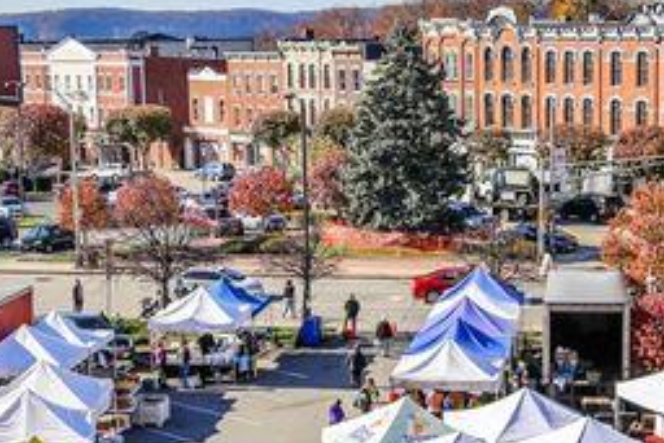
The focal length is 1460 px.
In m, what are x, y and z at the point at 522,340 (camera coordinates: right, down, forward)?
(4.88, 3.05, 37.03)

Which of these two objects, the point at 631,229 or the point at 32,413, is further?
the point at 631,229

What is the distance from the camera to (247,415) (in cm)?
3168

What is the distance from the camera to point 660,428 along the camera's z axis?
1086 inches

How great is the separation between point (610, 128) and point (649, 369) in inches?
1709

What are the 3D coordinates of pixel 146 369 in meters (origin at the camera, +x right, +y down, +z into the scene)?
(-4.53, 3.63, 36.08)

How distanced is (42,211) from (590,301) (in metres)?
49.2

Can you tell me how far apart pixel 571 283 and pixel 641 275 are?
6.85 meters

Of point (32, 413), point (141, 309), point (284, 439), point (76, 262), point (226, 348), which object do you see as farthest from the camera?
point (76, 262)

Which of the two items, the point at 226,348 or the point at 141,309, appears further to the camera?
the point at 141,309

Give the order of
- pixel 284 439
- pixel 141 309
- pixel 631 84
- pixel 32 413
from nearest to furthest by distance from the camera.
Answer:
pixel 32 413 < pixel 284 439 < pixel 141 309 < pixel 631 84

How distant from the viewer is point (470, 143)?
75.3 m

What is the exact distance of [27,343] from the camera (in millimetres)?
30098

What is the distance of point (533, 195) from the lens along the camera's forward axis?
220 ft

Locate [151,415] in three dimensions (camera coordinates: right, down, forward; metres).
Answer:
(-3.74, 4.05, 30.62)

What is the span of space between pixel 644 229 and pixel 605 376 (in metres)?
7.83

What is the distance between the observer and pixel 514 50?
253 feet

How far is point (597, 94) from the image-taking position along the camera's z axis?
73240 mm

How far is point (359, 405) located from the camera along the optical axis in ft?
98.9

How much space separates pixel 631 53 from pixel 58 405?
51.7 metres

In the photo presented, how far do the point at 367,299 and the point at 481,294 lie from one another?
13.3m

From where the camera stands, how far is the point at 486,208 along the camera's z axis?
6775cm
